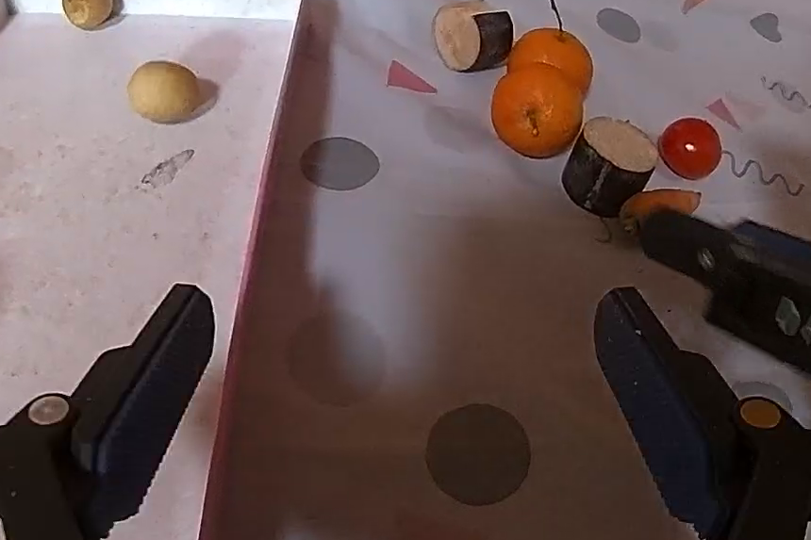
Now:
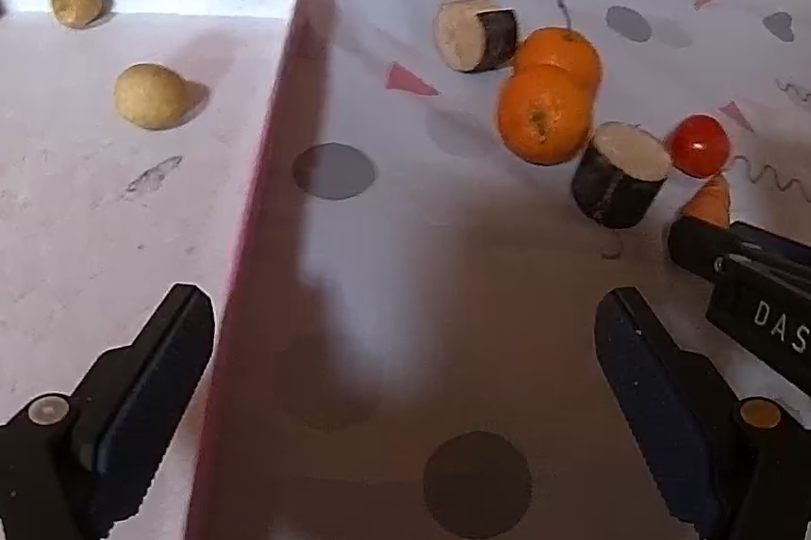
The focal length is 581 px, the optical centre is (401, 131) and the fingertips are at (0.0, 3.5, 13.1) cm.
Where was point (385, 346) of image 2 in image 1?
[389, 327]
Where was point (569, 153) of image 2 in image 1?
[560, 146]
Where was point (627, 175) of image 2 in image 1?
[615, 166]
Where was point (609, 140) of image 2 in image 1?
[598, 134]
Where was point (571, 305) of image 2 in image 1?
[564, 289]
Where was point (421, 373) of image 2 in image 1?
[423, 352]
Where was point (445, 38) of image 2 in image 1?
[443, 38]
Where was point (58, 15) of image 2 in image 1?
[70, 16]
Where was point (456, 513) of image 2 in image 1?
[458, 480]
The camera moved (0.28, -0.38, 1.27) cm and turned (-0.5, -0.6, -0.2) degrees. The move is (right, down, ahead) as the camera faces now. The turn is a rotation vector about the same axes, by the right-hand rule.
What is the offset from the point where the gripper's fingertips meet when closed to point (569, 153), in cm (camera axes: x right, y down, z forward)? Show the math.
In image 1: (560, 146)
Lens distortion: small
Without the rotation = (560, 146) rotated by (0.5, 0.6, 0.2) degrees = (566, 142)
Disparity in y = 142 − 153 = -11 px
Pixels from centre = 142 − 131 = 11 px
Depth = (focal length × move down − pixels from centre × move ahead) / disparity = (581 × (-0.38) − 11 × 1.27) / (-11) = (-220.78 − 13.97) / (-11) = -234.75 / (-11) = 21.3 cm
Right of the camera ≈ 6.4 cm
Down from the camera ≈ 0.8 cm
Offset = (right, down, depth) − fingertips = (6.4, 0.8, 21.3) − (0.0, 3.5, 13.1) = (6.4, -2.7, 8.2) cm
Is that point where the fingertips would close? no
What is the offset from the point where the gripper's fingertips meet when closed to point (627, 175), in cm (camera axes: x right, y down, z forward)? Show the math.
In image 1: (615, 166)
Lens distortion: too large to triangulate
Depth by eye ≈ 19.8 cm
Right of the camera ≈ 8.2 cm
Down from the camera ≈ 1.6 cm
Offset = (right, down, depth) − fingertips = (8.2, 1.6, 19.8) − (0.0, 3.5, 13.1) = (8.2, -1.9, 6.7) cm
Is that point where the fingertips would close? no
